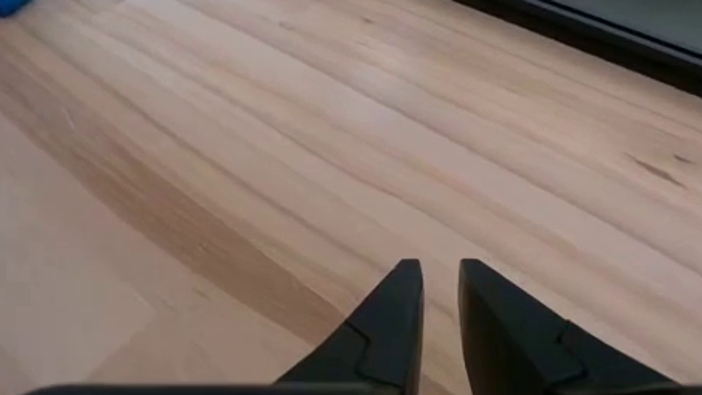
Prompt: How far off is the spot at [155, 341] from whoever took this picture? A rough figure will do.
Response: The picture puts the spot at [155, 341] at a depth of 0.21 meters.

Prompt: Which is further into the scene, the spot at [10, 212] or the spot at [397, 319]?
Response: When the spot at [10, 212] and the spot at [397, 319] are compared by camera distance, the farther is the spot at [10, 212].

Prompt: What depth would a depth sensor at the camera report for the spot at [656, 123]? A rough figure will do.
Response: The distance from the camera to the spot at [656, 123] comes out to 0.28 meters.

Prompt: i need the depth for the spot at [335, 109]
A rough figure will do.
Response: From the lens, the spot at [335, 109] is about 0.30 meters away.

